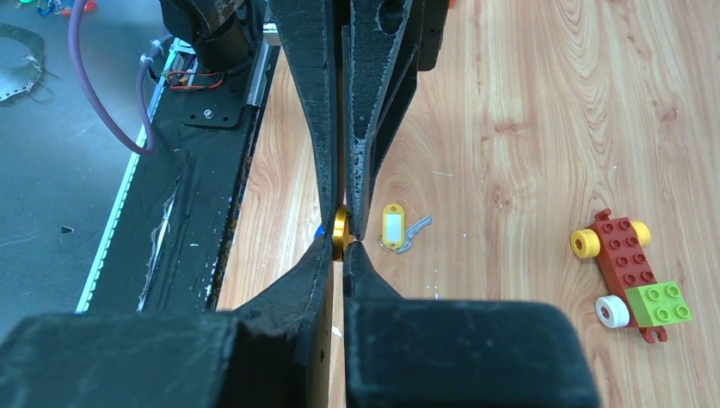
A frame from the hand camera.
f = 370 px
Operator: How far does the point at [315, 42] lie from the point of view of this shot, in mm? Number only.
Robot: 110
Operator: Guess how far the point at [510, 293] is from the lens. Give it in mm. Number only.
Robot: 355
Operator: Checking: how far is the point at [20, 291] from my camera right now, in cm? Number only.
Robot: 36.6
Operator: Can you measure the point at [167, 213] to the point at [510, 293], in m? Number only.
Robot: 0.360
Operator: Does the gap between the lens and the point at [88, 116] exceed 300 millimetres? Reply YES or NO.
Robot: YES
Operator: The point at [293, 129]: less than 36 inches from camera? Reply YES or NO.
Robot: YES
